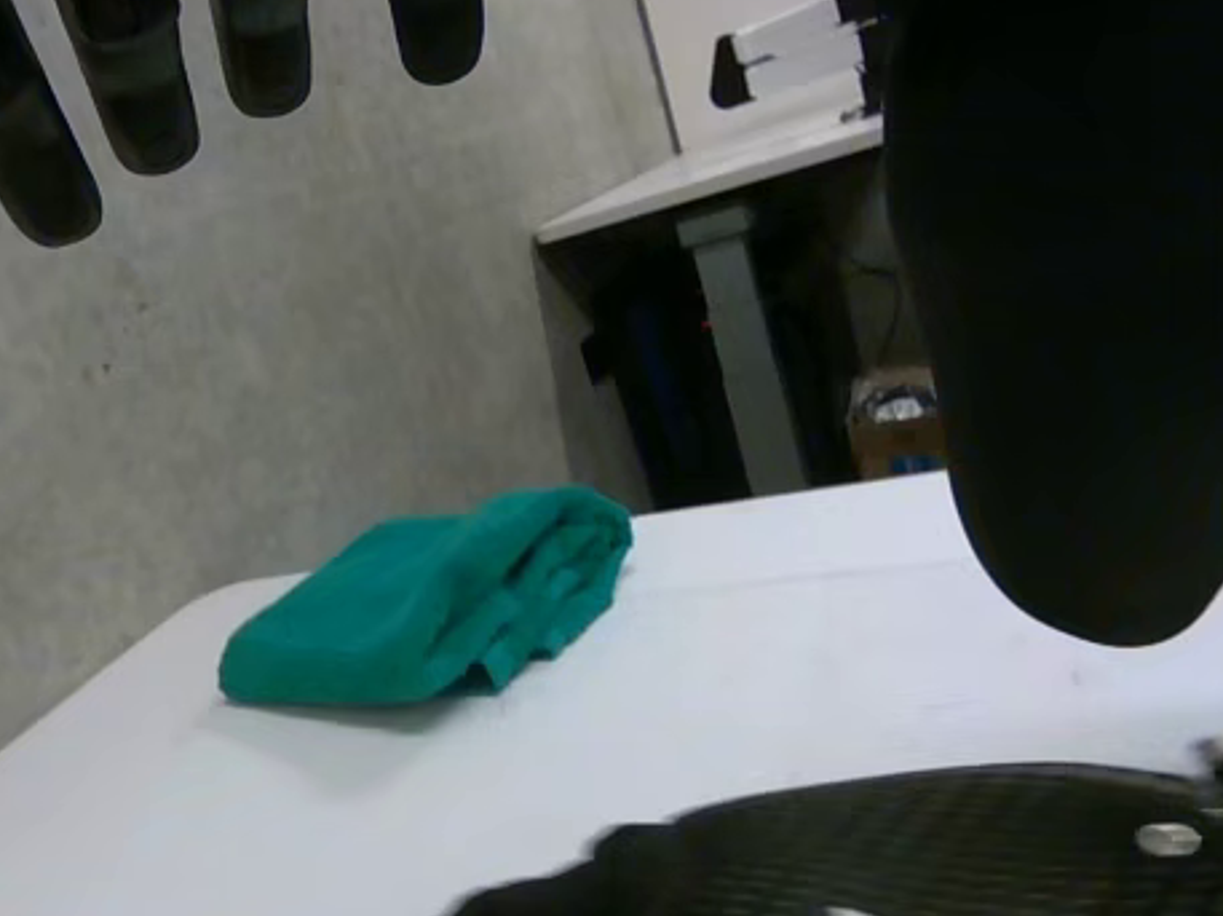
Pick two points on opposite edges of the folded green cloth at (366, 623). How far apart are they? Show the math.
Actual span ≈ 24.8 cm
Endpoints: (223, 657), (622, 564)
Span in the image = sqrt((622 - 223)^2 + (657 - 564)^2) = 410 px
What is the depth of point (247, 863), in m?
0.476
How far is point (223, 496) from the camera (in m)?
0.963
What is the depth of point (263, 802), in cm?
52.4
